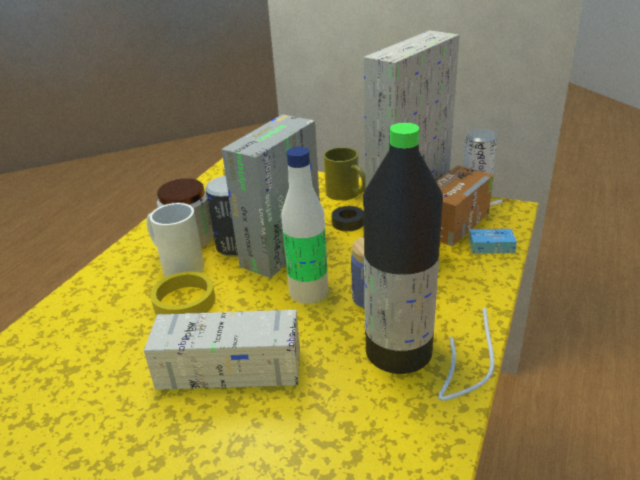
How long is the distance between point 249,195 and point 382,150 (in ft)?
0.761

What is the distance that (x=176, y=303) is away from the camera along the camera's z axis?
886mm

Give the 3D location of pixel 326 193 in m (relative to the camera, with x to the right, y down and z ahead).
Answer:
(0.013, -0.090, 1.143)

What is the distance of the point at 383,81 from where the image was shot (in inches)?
34.59

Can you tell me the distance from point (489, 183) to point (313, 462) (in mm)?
587

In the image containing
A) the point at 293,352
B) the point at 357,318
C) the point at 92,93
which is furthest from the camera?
the point at 92,93

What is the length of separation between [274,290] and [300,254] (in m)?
0.106

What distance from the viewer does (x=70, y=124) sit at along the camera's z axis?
121.15 inches

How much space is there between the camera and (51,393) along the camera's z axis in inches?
29.33

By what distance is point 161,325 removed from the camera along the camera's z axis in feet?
2.432

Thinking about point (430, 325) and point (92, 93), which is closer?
point (430, 325)

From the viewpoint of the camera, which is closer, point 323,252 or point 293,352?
point 293,352

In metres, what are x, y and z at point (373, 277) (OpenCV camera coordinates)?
(0.062, 0.043, 0.680)

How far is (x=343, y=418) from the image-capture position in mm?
687

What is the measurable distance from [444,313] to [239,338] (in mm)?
300

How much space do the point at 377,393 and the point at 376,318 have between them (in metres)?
0.093

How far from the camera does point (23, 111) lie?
2962 mm

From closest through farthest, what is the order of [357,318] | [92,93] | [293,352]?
[293,352], [357,318], [92,93]

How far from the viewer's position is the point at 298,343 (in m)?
0.764

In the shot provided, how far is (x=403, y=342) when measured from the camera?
0.712 m

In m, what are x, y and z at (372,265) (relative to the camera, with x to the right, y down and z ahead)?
(0.060, 0.029, 0.673)

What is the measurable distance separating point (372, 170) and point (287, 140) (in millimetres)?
174

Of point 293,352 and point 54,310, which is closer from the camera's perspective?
point 293,352
